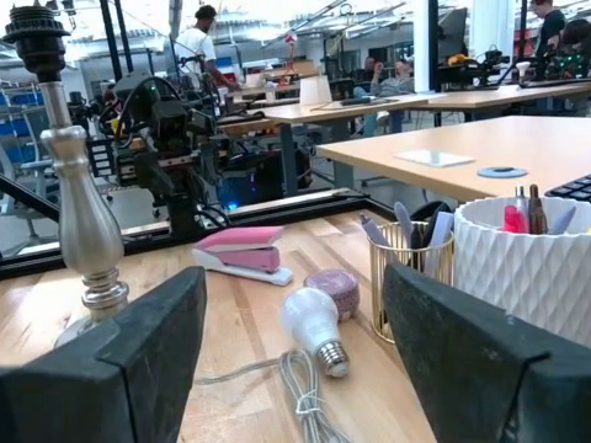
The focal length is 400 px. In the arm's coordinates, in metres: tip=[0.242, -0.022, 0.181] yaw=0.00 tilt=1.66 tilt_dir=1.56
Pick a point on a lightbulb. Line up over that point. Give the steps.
Lightbulb: at (309, 314)
Spot straight below the gripper: below the picture
Offset right in the picture ≈ 0.021 m
Offset up in the picture ≈ 0.242 m
Picture right, in the arm's axes = (cos(yaw), sin(yaw)) = (cos(0.00), sin(0.00)) = (1.000, 0.000)
Picture up, in the arm's axes = (-sin(yaw), cos(yaw)) = (0.000, 1.000)
Move = offset right × picture right + offset up × picture up = 0.021 × (1.000, 0.000) + 0.242 × (0.000, 1.000) = (0.021, 0.242) m
New position = tip + move = (0.242, -0.022) + (0.021, 0.242) = (0.263, 0.220) m
Length of the move = √(0.021² + 0.242²) = 0.243 m
Already lined up (within 0.02 m)? 0.243 ≥ 0.02, so no
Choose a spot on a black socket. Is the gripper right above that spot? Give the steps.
Black socket: at (35, 31)
Spot straight below the gripper: below the picture
Offset right in the picture ≈ -0.179 m
Offset up in the picture ≈ 0.255 m
Picture right, in the arm's axes = (cos(yaw), sin(yaw)) = (cos(0.00), sin(0.00)) = (1.000, 0.000)
Picture up, in the arm's axes = (-sin(yaw), cos(yaw)) = (0.000, 1.000)
Move = offset right × picture right + offset up × picture up = -0.179 × (1.000, 0.000) + 0.255 × (0.000, 1.000) = (-0.179, 0.255) m
New position = tip + move = (0.242, -0.022) + (-0.179, 0.255) = (0.063, 0.233) m
Length of the move = √((-0.179)² + 0.255²) = 0.312 m
Lined up (within 0.02 m)? 0.312 ≥ 0.02, so no
